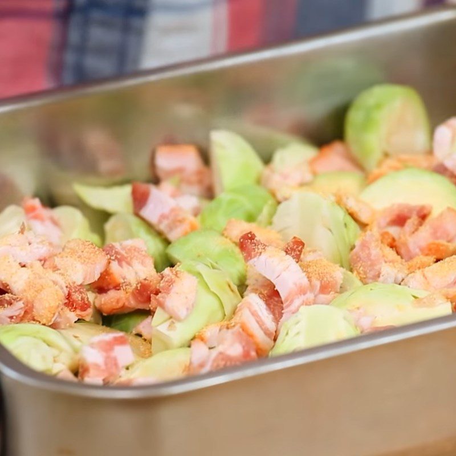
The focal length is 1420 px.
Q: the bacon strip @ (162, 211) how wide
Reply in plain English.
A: That'd be about 1.3 centimetres.
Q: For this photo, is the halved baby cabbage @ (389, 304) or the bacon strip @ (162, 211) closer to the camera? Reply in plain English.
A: The halved baby cabbage.
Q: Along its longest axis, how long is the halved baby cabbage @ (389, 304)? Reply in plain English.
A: 3.8 centimetres.
